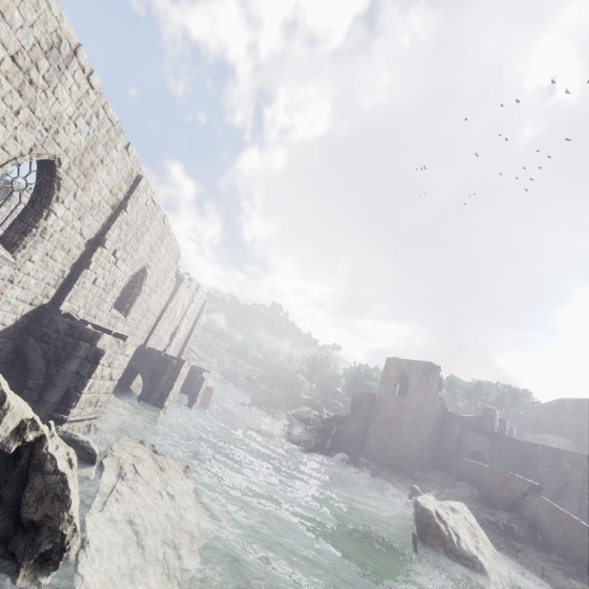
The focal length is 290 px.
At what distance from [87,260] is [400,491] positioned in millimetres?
27101

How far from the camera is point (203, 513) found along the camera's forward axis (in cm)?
1016

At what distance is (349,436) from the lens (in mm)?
36812

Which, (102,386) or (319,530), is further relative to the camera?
(319,530)

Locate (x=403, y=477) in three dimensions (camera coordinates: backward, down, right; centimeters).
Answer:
(-2717, 1686, 1006)

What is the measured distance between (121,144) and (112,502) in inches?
467

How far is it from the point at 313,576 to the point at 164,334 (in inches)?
716

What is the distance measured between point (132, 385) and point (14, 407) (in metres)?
16.5

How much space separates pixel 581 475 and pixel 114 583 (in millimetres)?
36389

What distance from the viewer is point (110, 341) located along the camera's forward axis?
1078 cm

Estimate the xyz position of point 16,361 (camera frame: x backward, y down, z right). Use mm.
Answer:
(-10305, 2335, -9741)

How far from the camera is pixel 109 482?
332 inches

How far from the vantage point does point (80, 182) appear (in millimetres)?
10141

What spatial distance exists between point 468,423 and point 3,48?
45602 millimetres

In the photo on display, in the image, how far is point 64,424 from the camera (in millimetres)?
9547

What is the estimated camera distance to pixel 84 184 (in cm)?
1032

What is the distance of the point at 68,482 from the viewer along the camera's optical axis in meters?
5.39

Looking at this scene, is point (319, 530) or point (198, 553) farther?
point (319, 530)

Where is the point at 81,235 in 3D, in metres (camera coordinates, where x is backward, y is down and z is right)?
(-11.13, -2.24, -8.05)

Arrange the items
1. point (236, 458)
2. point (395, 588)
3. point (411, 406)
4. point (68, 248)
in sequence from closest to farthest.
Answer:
1. point (68, 248)
2. point (395, 588)
3. point (236, 458)
4. point (411, 406)

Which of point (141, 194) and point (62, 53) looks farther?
point (141, 194)

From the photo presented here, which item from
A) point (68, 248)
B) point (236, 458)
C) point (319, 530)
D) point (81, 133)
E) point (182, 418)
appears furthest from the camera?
point (182, 418)

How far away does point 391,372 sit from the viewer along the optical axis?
115 feet
